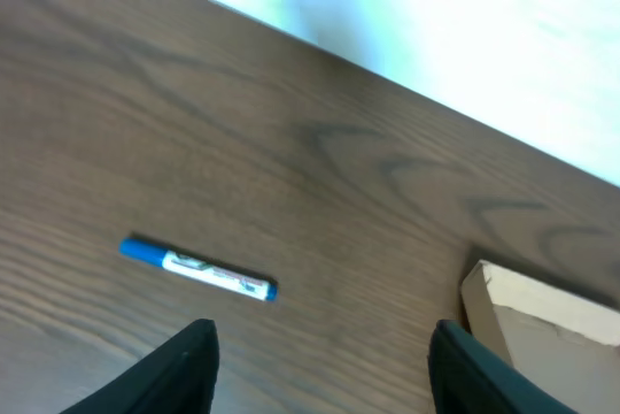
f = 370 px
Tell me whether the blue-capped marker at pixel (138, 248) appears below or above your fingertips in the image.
above
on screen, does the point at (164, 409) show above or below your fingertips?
below
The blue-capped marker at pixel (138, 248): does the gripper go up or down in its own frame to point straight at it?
down
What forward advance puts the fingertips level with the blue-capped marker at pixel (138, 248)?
about 19.9 centimeters
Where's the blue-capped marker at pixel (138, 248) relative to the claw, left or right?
left
